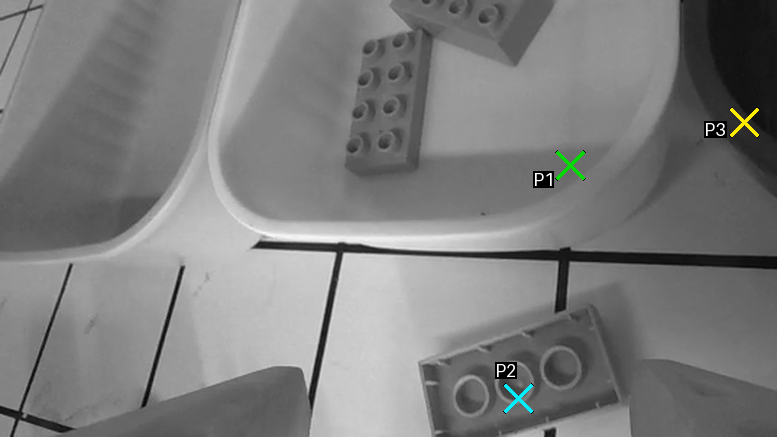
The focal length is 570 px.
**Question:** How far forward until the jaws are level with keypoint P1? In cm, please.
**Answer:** 12.2

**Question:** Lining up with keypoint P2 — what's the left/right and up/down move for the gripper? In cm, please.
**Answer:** 1.8 to the right, 7.0 down

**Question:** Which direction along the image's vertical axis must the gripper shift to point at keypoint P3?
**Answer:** up

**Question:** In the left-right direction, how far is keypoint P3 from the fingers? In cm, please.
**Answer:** 6.1 to the right

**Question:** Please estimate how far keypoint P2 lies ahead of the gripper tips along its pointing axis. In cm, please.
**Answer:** 6.4

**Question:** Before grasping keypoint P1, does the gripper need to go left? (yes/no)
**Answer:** no

